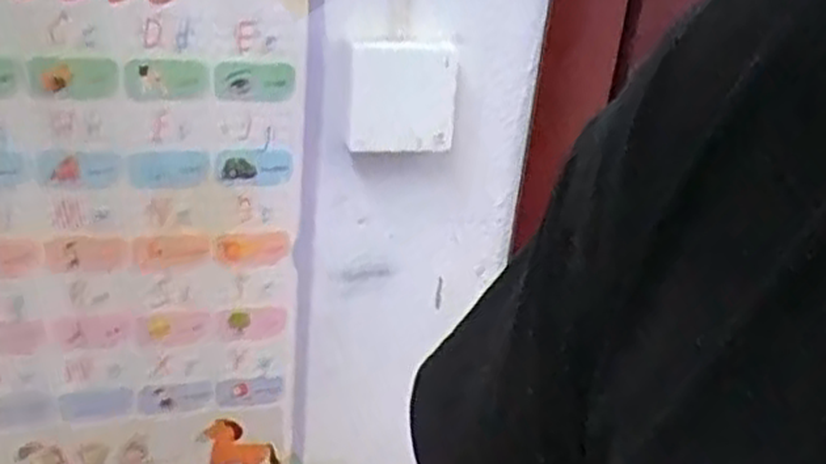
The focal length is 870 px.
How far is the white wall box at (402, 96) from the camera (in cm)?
71.9
